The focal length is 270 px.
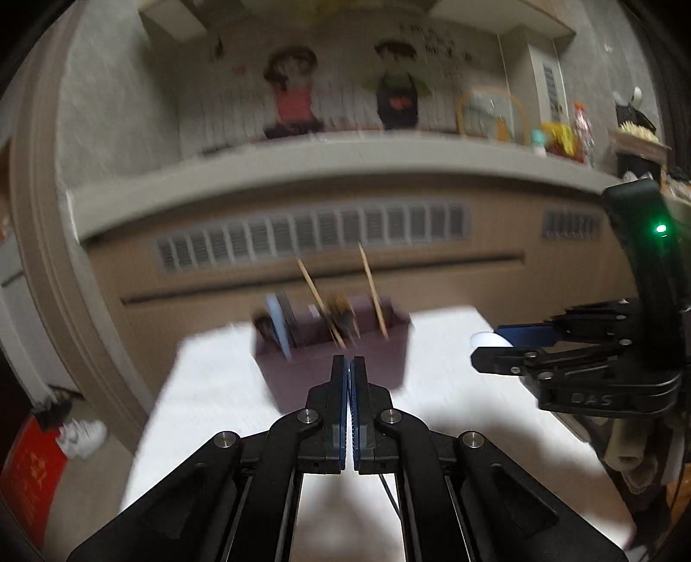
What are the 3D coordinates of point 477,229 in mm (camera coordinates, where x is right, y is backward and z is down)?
(238, -433, -114)

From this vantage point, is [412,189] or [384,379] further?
[412,189]

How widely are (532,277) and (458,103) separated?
0.76 m

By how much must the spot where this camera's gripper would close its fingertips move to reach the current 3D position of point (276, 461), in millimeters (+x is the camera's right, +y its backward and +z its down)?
(-19, 69, 12)

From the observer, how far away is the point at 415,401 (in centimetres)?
31.7

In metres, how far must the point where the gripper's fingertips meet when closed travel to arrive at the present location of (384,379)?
0.21

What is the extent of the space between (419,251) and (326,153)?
22.4 centimetres

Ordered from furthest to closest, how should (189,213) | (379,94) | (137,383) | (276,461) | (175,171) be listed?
1. (379,94)
2. (137,383)
3. (189,213)
4. (175,171)
5. (276,461)

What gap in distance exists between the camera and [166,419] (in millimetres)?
289

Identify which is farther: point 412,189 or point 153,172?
point 153,172

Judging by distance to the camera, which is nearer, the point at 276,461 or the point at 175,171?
the point at 276,461

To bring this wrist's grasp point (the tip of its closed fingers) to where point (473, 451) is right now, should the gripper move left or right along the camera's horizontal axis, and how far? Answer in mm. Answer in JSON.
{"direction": "right", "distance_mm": 38}

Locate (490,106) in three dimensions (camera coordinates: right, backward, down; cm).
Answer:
(59.3, -77.7, -76.8)

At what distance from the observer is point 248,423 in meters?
0.30

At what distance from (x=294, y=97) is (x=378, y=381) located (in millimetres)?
926

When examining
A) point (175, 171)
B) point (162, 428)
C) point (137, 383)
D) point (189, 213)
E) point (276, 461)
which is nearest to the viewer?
point (276, 461)

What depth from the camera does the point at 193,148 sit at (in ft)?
2.50

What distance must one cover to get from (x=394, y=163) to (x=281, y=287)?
276 millimetres

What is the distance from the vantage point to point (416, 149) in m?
0.34

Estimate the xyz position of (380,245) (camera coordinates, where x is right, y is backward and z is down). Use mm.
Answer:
(55, -430, -77)

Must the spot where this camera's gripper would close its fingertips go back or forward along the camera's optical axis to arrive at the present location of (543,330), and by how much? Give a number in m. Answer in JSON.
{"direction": "forward", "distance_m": 0.037}

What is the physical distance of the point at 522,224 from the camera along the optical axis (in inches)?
17.07

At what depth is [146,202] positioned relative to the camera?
12.82 inches

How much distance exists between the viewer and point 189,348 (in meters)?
0.44

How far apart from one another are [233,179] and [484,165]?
1.289ft

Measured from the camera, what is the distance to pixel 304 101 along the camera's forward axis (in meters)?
0.75
